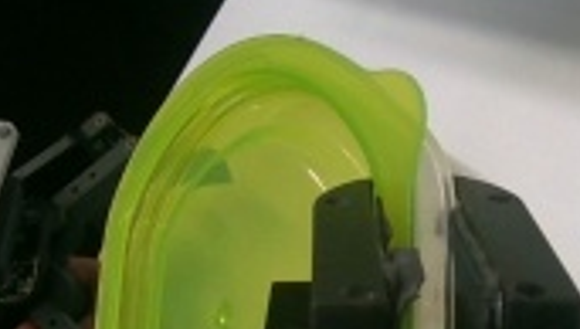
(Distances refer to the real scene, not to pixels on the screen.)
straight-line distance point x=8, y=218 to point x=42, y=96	91cm.
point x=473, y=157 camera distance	28cm.
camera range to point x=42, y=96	119cm.
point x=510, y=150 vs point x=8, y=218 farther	Point x=8, y=218.
